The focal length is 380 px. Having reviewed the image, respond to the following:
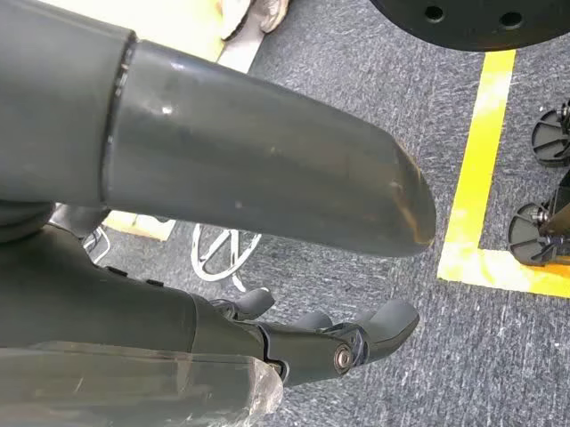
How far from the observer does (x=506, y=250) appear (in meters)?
0.526

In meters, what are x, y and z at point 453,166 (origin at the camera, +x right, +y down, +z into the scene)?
(0.288, -0.080, 0.635)

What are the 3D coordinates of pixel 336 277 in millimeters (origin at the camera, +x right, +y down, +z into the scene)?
(96, 118, 706)

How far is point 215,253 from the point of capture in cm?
97.0

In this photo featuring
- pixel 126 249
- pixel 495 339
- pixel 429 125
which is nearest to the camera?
pixel 495 339

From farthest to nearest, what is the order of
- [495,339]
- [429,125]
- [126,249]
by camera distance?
[126,249]
[429,125]
[495,339]

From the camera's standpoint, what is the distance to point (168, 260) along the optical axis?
1.103 m

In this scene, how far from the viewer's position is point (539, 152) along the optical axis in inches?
21.12

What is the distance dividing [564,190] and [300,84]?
0.757 m

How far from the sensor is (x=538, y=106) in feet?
1.889

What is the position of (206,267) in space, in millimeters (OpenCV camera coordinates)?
(-195, 135, 975)

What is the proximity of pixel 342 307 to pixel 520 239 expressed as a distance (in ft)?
1.006

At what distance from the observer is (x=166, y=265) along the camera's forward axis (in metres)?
1.100

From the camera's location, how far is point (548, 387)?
434mm

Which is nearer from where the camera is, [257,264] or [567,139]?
[567,139]

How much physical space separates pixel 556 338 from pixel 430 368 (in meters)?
0.167

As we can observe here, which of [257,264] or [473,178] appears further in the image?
[257,264]

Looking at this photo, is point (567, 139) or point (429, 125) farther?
point (429, 125)

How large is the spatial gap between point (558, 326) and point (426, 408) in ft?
0.677

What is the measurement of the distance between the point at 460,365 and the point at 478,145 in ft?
1.155

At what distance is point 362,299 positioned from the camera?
64.9 centimetres

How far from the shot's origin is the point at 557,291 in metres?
0.466

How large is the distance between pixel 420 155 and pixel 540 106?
7.90 inches
